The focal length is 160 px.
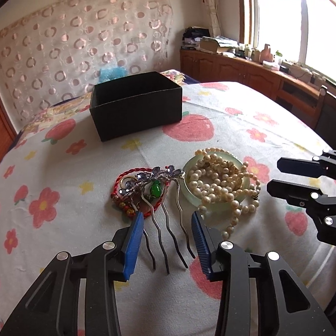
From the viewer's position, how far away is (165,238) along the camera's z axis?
12.4 cm

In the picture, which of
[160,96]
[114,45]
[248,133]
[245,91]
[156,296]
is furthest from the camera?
[114,45]

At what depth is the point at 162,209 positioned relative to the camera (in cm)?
14.3

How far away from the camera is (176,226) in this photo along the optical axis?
131 mm

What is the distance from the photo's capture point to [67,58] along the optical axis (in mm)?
1247

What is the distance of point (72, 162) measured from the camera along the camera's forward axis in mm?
192

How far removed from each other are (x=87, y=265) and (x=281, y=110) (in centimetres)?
43.4

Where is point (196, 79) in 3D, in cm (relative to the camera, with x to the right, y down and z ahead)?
(36.5, -116.8, 183.2)

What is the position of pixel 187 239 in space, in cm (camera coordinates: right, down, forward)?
(1.6, 5.9, 12.1)

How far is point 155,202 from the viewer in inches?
5.75

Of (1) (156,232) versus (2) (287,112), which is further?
(2) (287,112)

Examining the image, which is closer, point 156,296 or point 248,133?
point 156,296

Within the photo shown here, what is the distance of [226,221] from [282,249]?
66 millimetres

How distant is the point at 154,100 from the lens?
201 millimetres

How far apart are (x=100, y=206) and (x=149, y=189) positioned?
0.055 m

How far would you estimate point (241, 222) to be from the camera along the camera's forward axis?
12.9cm

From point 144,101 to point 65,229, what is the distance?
17.8 centimetres
